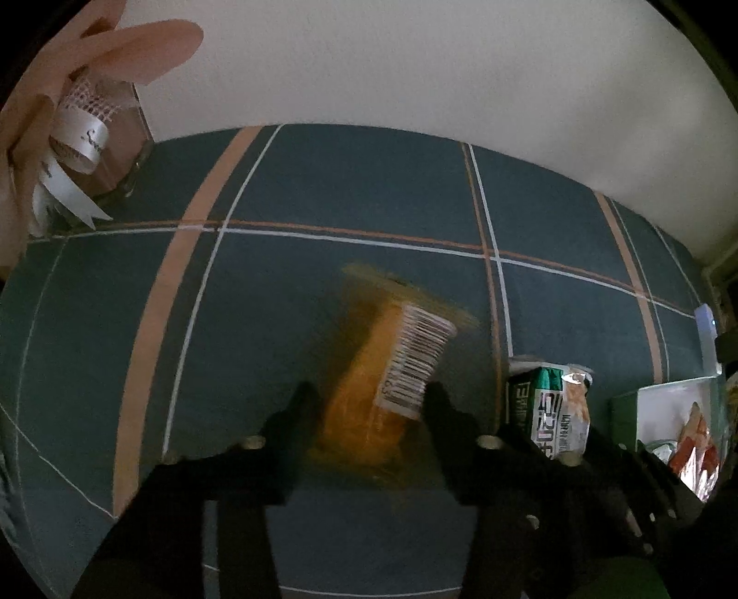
The estimated depth of the spot at pixel (292, 550) from the camera is 10.8 cm.
The distance of the spot at pixel (378, 396) from the spot at pixel (560, 384) is about 10.2 cm.
The depth of the spot at pixel (293, 247) is 17.9 cm.
Checking the spot at pixel (262, 90) against the spot at pixel (378, 396), the one with less depth is the spot at pixel (378, 396).
